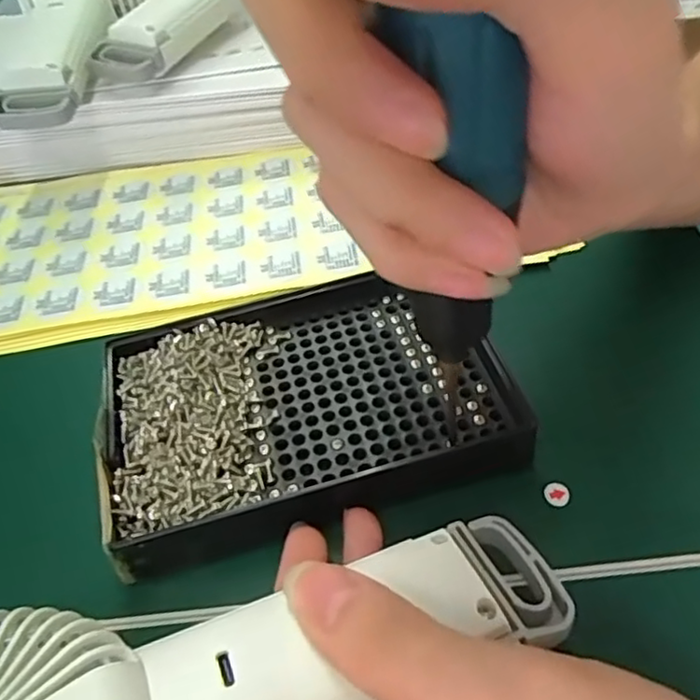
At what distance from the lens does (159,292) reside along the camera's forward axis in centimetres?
29.7

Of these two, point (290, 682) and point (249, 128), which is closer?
point (290, 682)

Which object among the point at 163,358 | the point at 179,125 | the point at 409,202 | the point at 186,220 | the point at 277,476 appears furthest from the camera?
the point at 179,125

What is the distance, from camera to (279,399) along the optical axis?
0.24m

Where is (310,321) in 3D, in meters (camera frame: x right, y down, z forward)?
(-0.016, -0.012, 0.264)

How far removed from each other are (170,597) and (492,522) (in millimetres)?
103

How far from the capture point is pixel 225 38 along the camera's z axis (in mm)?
377

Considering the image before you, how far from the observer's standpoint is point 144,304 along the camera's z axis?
0.29 meters

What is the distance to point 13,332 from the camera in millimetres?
289

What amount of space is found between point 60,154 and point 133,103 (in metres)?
0.06

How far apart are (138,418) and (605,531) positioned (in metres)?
0.16

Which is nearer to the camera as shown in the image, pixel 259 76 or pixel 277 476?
pixel 277 476

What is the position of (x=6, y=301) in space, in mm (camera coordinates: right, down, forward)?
(-158, -23, 301)

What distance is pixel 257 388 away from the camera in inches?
9.49

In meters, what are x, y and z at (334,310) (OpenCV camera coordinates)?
(-0.006, -0.016, 0.268)

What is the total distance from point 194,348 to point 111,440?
4.5cm

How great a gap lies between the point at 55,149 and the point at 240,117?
0.356 ft

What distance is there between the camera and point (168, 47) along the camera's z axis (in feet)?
1.12

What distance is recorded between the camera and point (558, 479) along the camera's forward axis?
22.2 cm

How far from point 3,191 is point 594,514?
0.34 meters

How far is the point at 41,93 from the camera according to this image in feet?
1.06

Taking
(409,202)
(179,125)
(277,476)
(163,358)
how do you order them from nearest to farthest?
(409,202) → (277,476) → (163,358) → (179,125)

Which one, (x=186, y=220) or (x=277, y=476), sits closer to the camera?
(x=277, y=476)
